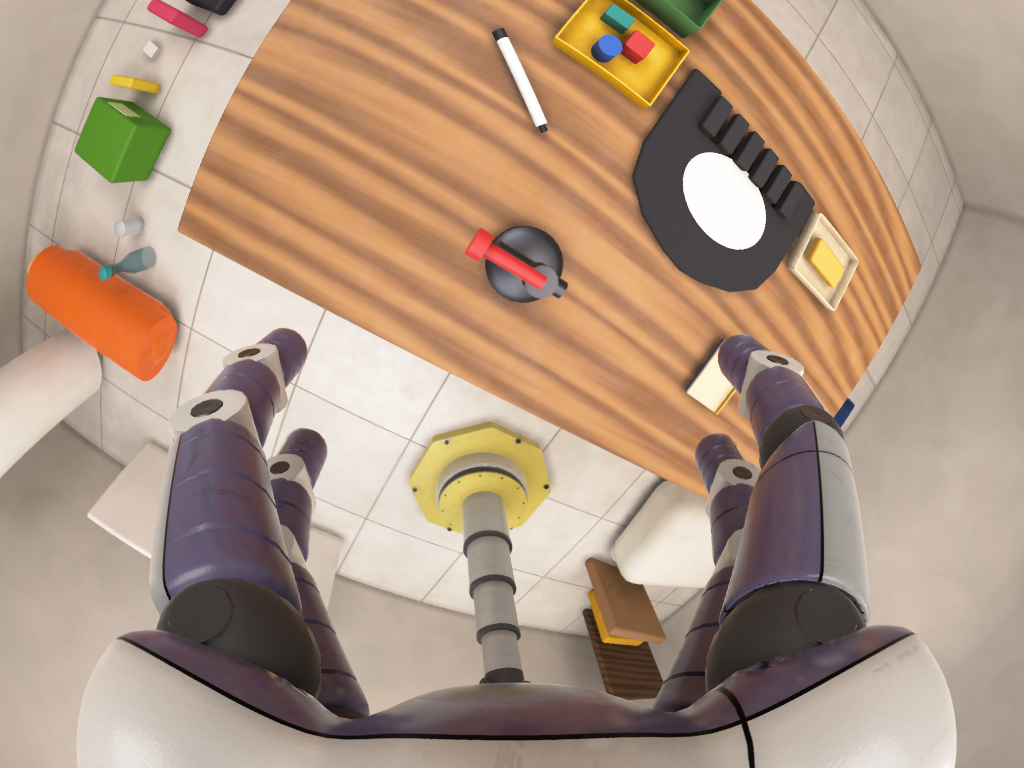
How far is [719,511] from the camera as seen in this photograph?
15.9 cm

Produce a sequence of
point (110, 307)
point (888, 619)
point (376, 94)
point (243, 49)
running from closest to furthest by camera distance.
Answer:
point (376, 94) < point (243, 49) < point (110, 307) < point (888, 619)

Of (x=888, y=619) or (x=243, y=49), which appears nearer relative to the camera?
(x=243, y=49)

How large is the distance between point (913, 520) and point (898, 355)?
1.04m

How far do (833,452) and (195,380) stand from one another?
1845 mm

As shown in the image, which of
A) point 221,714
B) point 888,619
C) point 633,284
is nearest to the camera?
point 221,714

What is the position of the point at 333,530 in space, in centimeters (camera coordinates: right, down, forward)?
(-84.8, 69.6, 172.4)

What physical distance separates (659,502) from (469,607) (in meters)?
1.25

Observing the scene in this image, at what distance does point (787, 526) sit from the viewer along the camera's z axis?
64 millimetres

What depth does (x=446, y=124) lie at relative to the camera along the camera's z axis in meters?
0.44

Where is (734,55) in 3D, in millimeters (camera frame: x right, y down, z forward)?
(339, -500, 411)

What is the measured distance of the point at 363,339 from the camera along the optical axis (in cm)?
135.5

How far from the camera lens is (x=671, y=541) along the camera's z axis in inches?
63.85

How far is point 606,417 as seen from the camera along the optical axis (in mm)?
657

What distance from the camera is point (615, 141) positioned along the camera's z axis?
468mm

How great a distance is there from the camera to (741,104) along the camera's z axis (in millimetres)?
449

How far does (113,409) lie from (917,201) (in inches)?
173.24

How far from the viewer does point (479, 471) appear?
147.4cm

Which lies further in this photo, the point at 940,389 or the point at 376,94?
the point at 940,389

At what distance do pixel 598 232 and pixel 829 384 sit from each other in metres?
0.64

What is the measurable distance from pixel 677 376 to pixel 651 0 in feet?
1.92

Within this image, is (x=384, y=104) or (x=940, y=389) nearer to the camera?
(x=384, y=104)

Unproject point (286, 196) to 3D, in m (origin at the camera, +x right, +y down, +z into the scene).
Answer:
(-0.299, -0.248, 0.443)
